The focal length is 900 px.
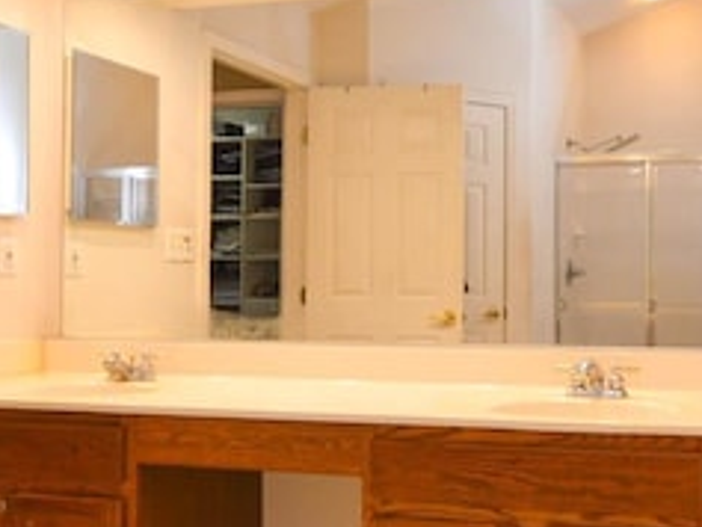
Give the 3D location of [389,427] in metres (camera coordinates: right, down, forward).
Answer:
(0.09, 0.33, 1.80)

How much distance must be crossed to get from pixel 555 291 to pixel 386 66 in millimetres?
755

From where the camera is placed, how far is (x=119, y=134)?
2.77m

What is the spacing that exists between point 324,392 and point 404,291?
37 cm

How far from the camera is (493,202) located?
229 centimetres

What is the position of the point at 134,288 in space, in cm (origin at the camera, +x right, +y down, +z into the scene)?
(-59, 7, 271)

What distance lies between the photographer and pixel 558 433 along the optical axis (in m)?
1.65

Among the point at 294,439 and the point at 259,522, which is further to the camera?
the point at 259,522

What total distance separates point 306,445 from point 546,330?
26.8 inches

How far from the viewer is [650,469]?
62.2 inches

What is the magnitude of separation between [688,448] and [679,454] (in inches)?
0.8

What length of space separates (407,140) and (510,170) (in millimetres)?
295

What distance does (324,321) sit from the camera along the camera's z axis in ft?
8.05

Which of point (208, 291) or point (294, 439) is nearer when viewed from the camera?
point (294, 439)

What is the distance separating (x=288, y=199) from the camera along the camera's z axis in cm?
253

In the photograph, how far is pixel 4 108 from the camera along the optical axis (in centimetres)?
263

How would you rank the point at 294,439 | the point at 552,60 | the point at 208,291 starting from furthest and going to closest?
the point at 208,291 → the point at 552,60 → the point at 294,439

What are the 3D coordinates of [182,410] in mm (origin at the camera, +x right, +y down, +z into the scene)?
(-332, 303, 1956)

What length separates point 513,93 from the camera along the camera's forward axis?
2270 mm

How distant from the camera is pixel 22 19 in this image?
2.71m

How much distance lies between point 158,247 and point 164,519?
0.85 m

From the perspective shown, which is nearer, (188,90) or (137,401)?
(137,401)

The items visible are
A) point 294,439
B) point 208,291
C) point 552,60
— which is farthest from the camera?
point 208,291
